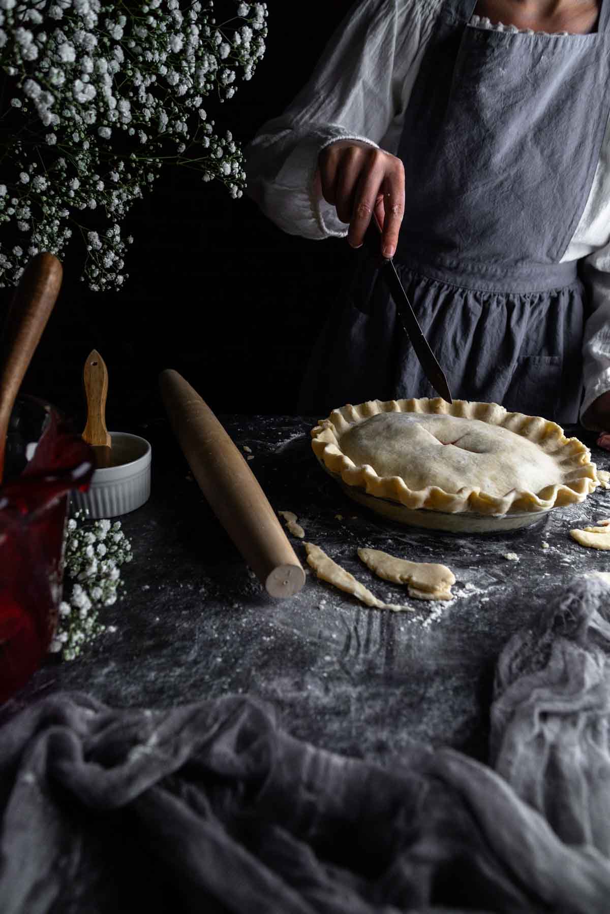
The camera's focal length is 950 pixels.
Operator: What gripper opening do I need for the dark wooden rolling pin near <231, 487>, in inches?
Robot: 1.6 inches
Operator: Do you think the dough scrap near <345, 580> or the knife is closer to the camera?
Robot: the dough scrap
Operator: How much length does the white fluted ramekin have, in inches?
Robot: 3.1 inches
Operator: Determine the length of the ceramic pie dish. (in inches)
Robot: 10.2 inches
